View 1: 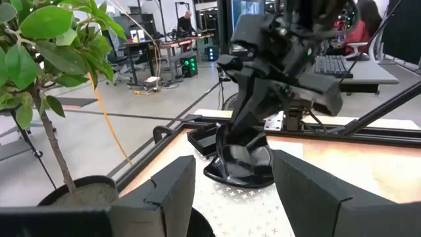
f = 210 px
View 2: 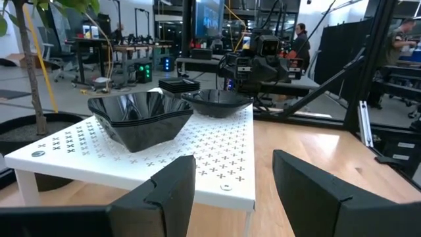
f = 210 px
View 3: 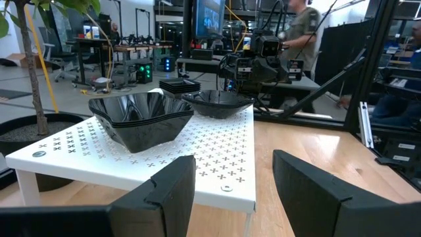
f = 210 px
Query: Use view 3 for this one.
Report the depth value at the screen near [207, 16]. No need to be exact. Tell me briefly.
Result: Somewhere near 1264 mm.
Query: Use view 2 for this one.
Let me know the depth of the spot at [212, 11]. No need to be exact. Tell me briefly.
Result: Around 1333 mm.
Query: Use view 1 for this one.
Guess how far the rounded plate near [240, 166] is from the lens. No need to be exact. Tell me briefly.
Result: Somewhere near 270 mm.
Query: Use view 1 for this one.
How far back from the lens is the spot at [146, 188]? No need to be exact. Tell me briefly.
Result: Close to 68 mm.
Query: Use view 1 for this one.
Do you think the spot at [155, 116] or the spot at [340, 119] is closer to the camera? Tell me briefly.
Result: The spot at [340, 119] is nearer.
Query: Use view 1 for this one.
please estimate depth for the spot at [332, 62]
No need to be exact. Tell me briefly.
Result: About 1153 mm from the camera.
